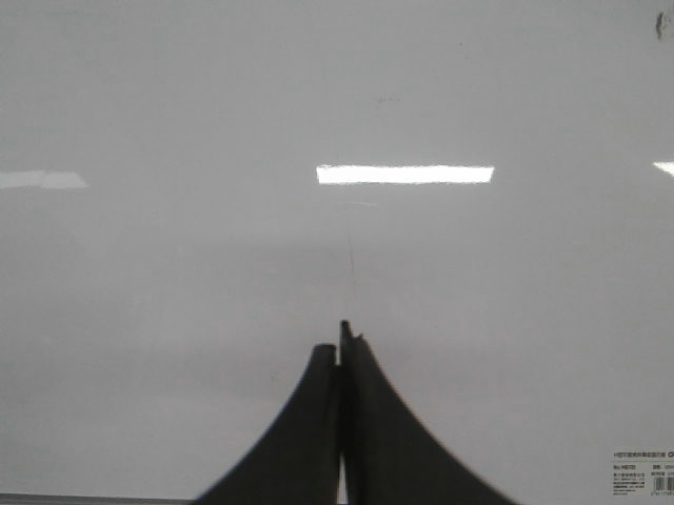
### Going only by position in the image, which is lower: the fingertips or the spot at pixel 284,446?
the spot at pixel 284,446

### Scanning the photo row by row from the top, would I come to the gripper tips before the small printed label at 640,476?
yes

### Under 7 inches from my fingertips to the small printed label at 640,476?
no

